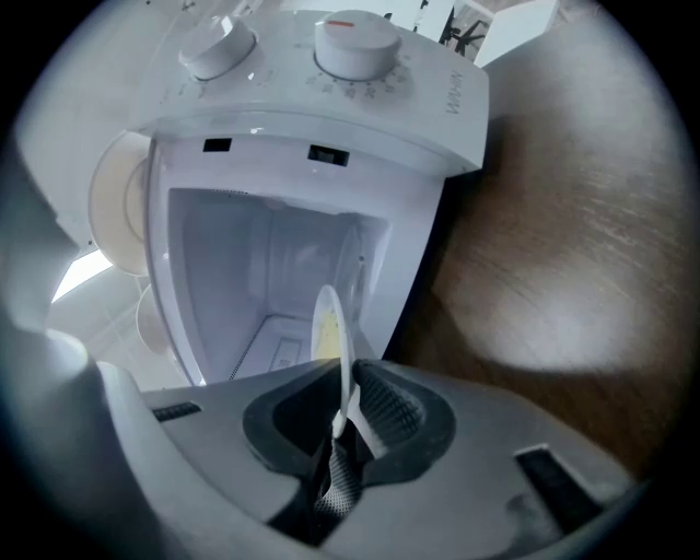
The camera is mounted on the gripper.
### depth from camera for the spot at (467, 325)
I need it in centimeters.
8.3 cm

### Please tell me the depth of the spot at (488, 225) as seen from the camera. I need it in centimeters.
7.7 cm

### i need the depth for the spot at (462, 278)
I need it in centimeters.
9.5 cm

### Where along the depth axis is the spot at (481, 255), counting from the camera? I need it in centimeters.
8.1 cm

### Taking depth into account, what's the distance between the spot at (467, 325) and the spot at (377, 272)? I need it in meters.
0.068 m

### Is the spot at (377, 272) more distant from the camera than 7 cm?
Yes

